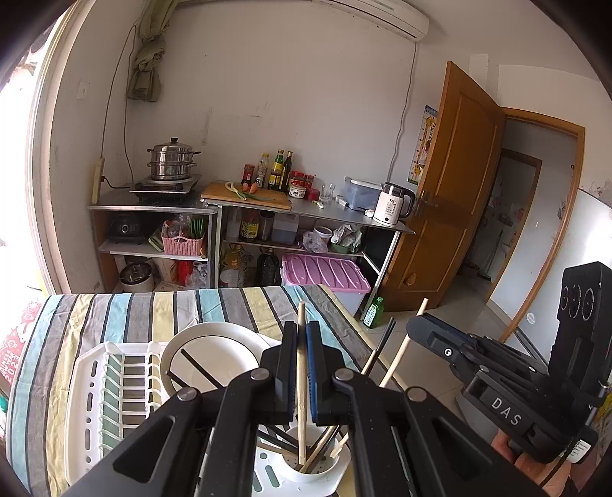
estimated 3D distance, pixel (379, 95) to pixel (221, 252)	1.52 m
range to pixel (137, 124)	1.00 m
nearest to cam (pixel (391, 175)|pixel (475, 239))	pixel (391, 175)
measured depth of pixel (122, 333)	0.33 m
Distance (pixel (137, 124), pixel (431, 389))	2.49 m
pixel (379, 95) z distance from camera	1.25 m
camera range to pixel (221, 252)	1.37 m
